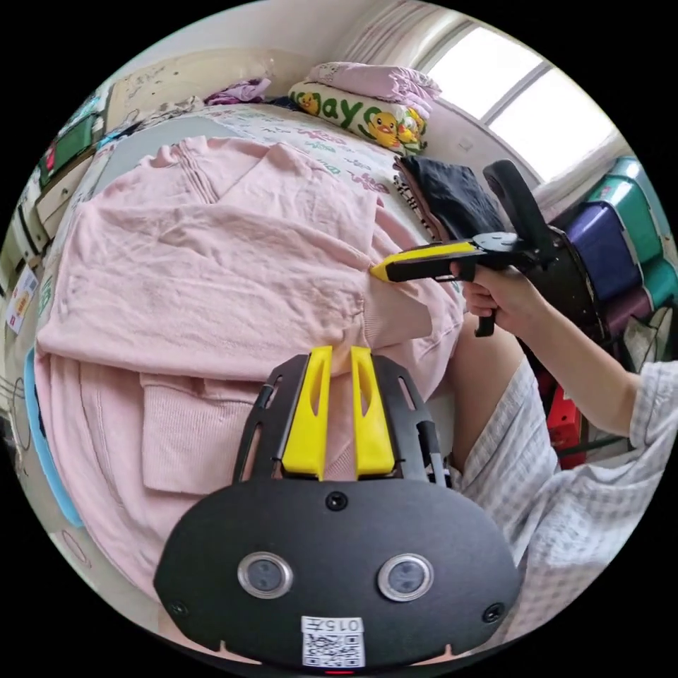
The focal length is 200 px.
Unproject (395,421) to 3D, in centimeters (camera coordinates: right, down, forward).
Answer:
(2.2, 3.1, 7.5)

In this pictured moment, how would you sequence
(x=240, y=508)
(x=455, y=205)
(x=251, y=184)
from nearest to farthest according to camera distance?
(x=240, y=508) < (x=251, y=184) < (x=455, y=205)

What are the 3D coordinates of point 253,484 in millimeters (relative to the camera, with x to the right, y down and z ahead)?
(-26, 42, 48)

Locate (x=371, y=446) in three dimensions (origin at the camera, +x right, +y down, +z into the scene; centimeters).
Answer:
(1.1, 3.7, 6.7)

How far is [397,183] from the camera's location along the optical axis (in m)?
0.492

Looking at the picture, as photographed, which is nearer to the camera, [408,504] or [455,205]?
[408,504]

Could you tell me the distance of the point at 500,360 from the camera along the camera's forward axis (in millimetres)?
304

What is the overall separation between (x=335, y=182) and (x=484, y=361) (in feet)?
1.478

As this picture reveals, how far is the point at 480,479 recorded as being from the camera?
0.754ft

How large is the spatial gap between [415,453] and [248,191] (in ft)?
1.211

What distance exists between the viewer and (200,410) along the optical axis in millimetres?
132

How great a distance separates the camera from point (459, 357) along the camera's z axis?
368mm

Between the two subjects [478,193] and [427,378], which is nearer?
[427,378]

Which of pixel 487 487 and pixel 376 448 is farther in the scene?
pixel 487 487

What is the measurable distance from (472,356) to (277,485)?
408 mm

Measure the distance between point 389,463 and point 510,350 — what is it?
39.6 centimetres

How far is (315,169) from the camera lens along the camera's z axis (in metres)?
0.306

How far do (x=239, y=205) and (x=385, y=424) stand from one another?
1.020ft

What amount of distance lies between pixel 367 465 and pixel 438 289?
1.022 ft

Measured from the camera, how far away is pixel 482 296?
0.185 meters

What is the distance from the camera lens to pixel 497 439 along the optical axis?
0.246 metres

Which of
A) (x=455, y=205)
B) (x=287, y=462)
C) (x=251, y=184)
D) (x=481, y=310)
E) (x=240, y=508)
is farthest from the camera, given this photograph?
(x=455, y=205)

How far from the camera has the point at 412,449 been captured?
0.064 meters
